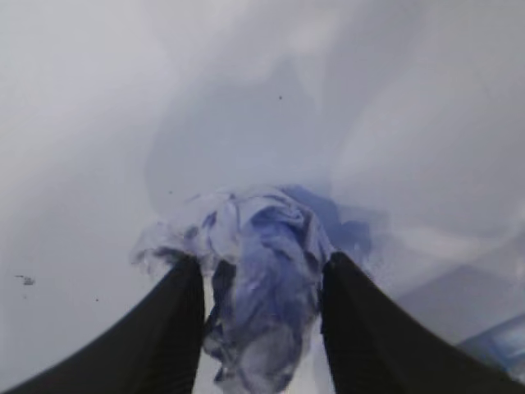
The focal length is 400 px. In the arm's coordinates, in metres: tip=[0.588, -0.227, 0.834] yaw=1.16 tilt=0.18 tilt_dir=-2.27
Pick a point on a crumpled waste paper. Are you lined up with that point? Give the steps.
Crumpled waste paper: pixel (271, 238)
Where the gripper would land: (260, 266)
Gap right in the picture: about 0.004 m
Gap up in the picture: about 0.017 m
Picture right, in the arm's axes = (cos(yaw), sin(yaw)) = (cos(1.16), sin(1.16)) = (0.399, 0.917)
Picture up, in the arm's axes = (-sin(yaw), cos(yaw)) = (-0.917, 0.399)
Move = gap right * picture right + gap up * picture up = 0.004 * (0.399, 0.917) + 0.017 * (-0.917, 0.399) = (-0.014, 0.010) m
New position = tip + move = (0.588, -0.227) + (-0.014, 0.010) = (0.574, -0.217) m
Length of the move = sqrt((-0.014)^2 + 0.010^2) = 0.017 m
Lined up (within 0.02 m)? 0.017 < 0.02, so yes
